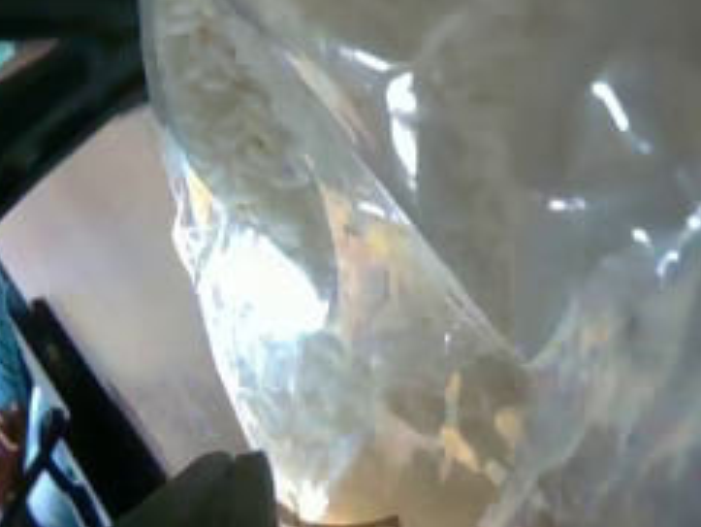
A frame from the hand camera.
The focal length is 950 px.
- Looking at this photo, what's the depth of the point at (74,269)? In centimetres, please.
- 44.5 centimeters.
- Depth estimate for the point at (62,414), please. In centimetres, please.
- 54.8 centimeters.
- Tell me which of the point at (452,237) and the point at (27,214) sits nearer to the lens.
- The point at (452,237).
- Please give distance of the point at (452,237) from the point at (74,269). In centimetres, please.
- 36.9 centimeters.
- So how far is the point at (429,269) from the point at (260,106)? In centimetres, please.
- 2.7 centimeters.
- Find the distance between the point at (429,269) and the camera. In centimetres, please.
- 10.2 centimeters.
